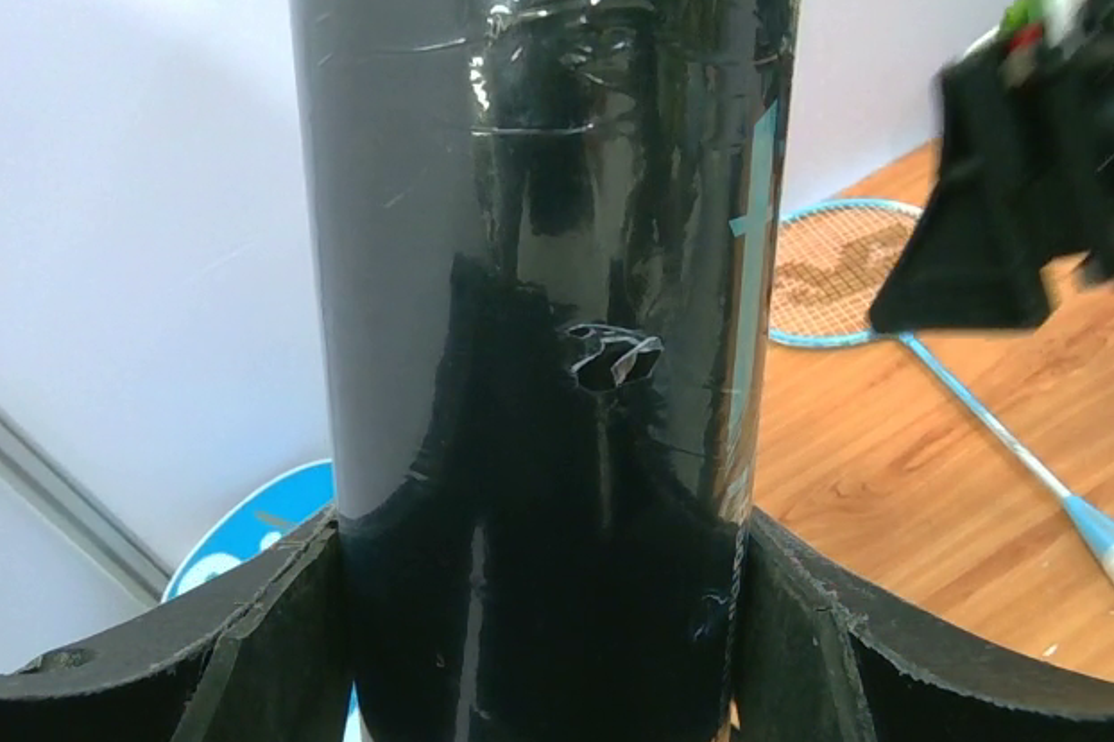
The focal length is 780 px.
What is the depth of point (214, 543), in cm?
72.1
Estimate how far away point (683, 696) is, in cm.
10.9
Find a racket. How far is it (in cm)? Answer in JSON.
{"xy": [844, 235], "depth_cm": 73.5}
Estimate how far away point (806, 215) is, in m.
0.790
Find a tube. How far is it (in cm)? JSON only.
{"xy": [548, 115], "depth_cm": 8.0}
